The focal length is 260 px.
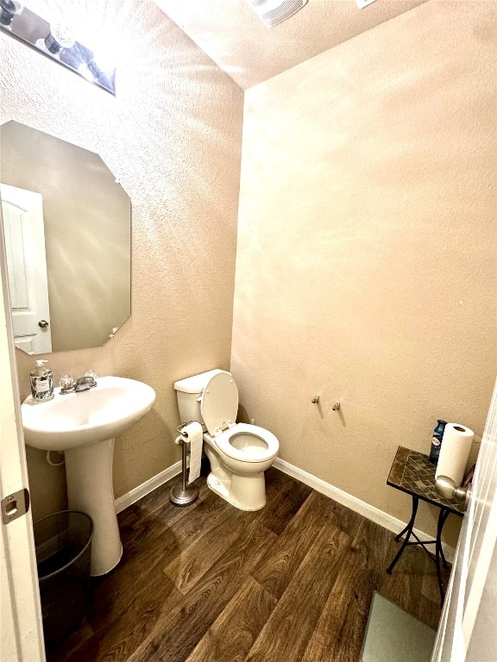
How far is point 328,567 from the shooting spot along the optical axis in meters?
1.32

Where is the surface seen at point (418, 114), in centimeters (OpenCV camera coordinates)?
(81, -104, 127)

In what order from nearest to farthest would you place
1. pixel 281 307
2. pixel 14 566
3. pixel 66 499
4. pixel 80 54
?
pixel 14 566
pixel 80 54
pixel 66 499
pixel 281 307

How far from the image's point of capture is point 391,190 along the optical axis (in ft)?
4.47

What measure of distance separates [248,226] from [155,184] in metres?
0.69

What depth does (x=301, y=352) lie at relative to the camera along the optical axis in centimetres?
176

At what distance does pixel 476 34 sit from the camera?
3.68 ft

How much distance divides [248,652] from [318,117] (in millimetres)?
2550

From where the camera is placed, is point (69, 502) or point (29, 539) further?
point (69, 502)

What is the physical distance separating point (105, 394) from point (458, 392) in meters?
1.71

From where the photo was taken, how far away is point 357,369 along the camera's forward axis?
5.13 feet

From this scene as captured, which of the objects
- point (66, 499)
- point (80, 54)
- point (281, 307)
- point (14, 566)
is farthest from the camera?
point (281, 307)

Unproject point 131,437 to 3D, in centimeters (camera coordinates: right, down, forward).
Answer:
(-68, 62, 154)

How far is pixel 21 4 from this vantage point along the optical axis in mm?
928

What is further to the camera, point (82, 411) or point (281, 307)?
point (281, 307)

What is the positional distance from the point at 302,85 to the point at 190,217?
1.02 metres

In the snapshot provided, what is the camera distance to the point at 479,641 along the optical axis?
0.91ft

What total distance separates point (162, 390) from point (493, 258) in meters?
1.84

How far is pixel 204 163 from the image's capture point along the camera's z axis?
166 cm

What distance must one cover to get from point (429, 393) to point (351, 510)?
908 millimetres

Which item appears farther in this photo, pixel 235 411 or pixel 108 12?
pixel 235 411

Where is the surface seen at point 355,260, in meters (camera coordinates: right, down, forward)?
(0.61, -0.40, 1.51)

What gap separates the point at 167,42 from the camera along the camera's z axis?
4.51 feet
